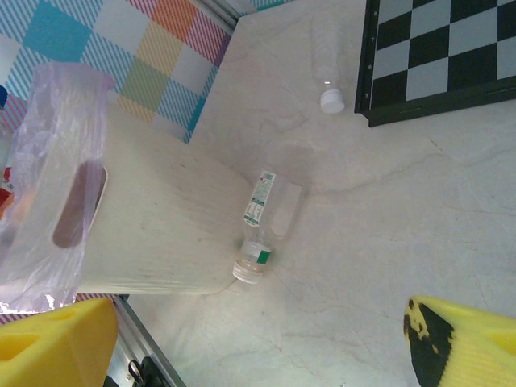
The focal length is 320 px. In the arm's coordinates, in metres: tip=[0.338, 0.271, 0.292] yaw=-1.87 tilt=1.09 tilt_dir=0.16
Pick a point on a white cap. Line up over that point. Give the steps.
White cap: at (332, 98)
Where the gripper would land: (463, 335)
Gap right in the picture ≈ -0.067 m
Gap up in the picture ≈ 0.286 m
Picture right, in the arm's axes = (cos(yaw), sin(yaw)) = (cos(-1.87), sin(-1.87)) = (-0.295, -0.956)
Picture up, in the arm's axes = (-sin(yaw), cos(yaw)) = (0.956, -0.295)
Move = gap right × picture right + gap up × picture up = -0.067 × (-0.295, -0.956) + 0.286 × (0.956, -0.295) = (0.293, -0.020) m
Target = tip + move = (0.338, 0.271) + (0.293, -0.020) = (0.631, 0.251) m
Length of the move = √(0.293² + (-0.020)²) = 0.294 m
Lined up to begin with (within 0.02 m)? 0.294 ≥ 0.02, so no
